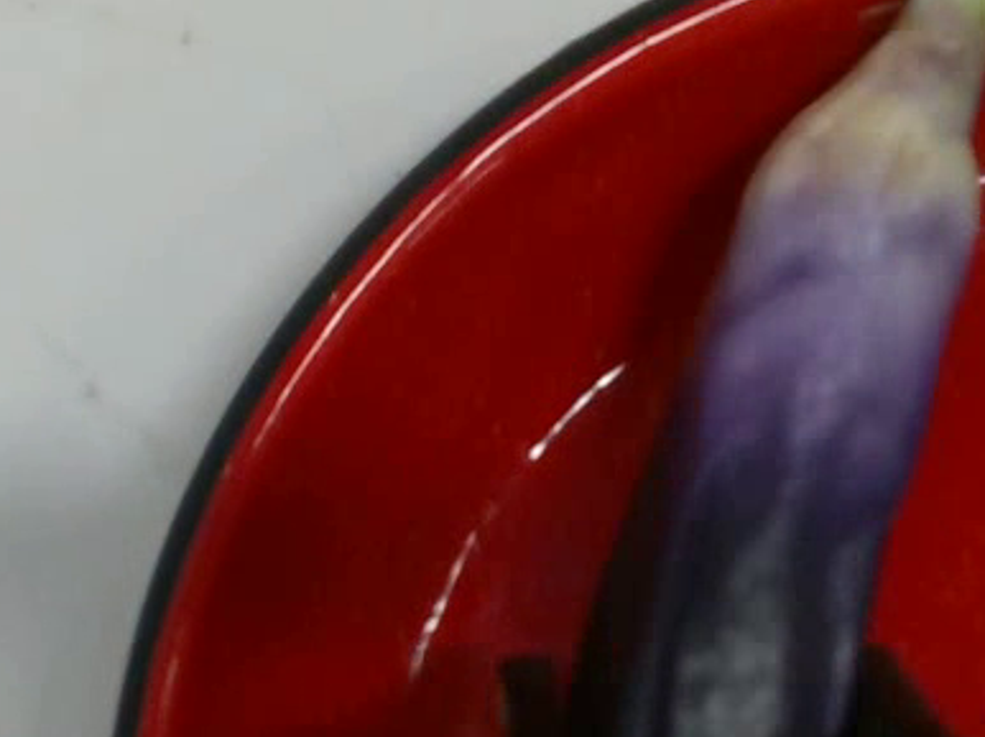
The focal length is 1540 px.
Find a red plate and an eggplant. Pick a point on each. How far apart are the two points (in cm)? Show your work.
Red plate: pixel (407, 498), depth ≈ 19.8 cm
Eggplant: pixel (731, 623), depth ≈ 18.2 cm
Difference in the image plane ≈ 4.2 cm
Depth difference = 19.8 - 18.2 = 1.6 cm
Straight-line distance = √(difference in the image plane² + depth difference²) = √(4.2² + 1.6²) = 4.5 cm
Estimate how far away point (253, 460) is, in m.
0.177
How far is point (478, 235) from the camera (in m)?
0.184
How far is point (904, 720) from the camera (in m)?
0.170
